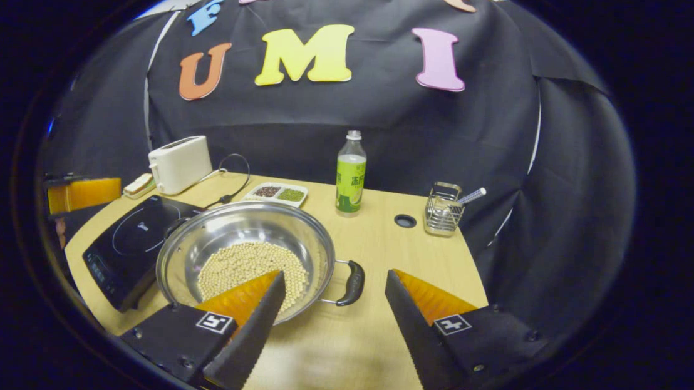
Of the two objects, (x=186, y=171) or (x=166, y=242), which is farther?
(x=186, y=171)

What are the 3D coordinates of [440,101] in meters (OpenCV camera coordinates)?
(0.332, -0.369, 0.581)

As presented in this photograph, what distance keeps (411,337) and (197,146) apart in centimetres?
75.9

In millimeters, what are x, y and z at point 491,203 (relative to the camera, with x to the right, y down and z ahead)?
(640, 40, 723)

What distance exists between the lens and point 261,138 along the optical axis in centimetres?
69.2

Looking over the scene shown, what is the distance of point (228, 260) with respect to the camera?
0.909 ft

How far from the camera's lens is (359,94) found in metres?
0.604

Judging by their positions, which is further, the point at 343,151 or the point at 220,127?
the point at 220,127

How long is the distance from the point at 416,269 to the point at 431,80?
2.182 feet

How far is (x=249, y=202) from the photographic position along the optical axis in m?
0.338

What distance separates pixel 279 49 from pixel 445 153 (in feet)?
2.520

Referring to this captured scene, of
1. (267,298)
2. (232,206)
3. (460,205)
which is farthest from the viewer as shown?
(460,205)

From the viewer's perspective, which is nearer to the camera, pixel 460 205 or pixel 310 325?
pixel 310 325

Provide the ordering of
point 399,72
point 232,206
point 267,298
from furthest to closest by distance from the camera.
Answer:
1. point 399,72
2. point 232,206
3. point 267,298

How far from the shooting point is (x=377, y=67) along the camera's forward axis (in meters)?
0.558

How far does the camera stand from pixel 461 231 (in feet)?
2.620

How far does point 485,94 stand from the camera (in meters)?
0.535

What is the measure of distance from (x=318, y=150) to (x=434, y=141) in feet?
1.374

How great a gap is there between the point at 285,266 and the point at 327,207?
24.3 centimetres

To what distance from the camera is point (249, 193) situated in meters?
0.508

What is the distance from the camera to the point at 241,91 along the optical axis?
2.006 ft

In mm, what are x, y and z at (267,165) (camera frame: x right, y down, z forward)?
(-309, -132, 739)

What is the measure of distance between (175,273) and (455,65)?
98.4 centimetres
